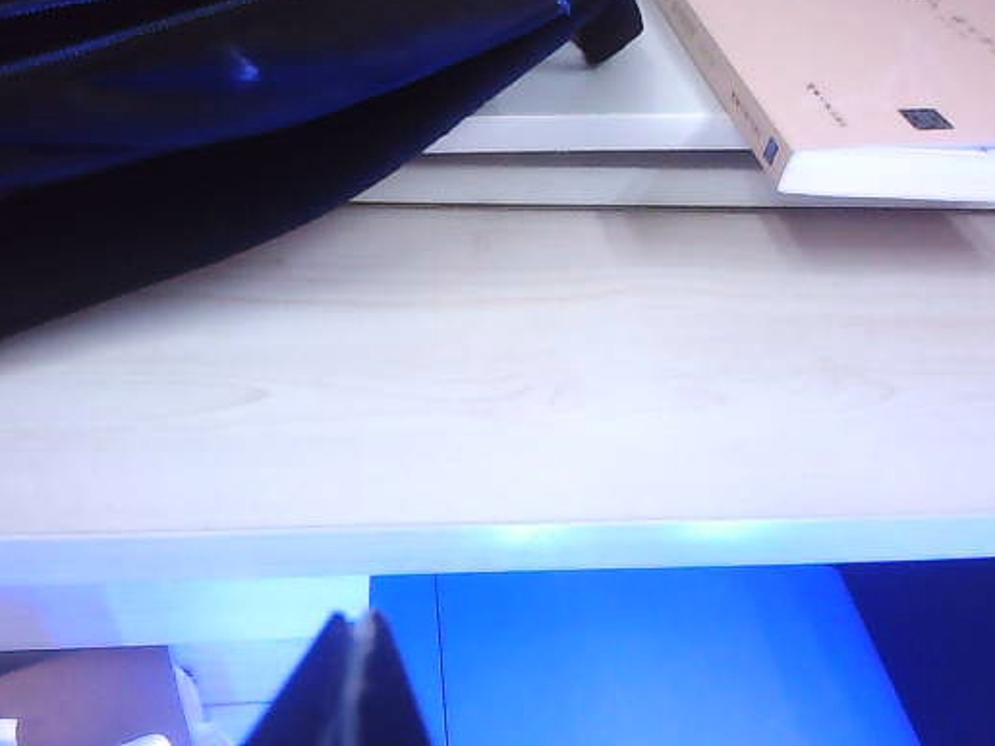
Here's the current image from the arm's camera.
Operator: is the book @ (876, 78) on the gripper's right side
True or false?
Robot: True
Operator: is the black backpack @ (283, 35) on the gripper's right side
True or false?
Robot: False
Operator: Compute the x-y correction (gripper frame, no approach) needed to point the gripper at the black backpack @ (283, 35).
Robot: 3.6cm left, 2.5cm up
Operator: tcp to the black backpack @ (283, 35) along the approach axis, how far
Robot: Around 16.9cm
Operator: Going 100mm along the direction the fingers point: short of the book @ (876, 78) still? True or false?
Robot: True
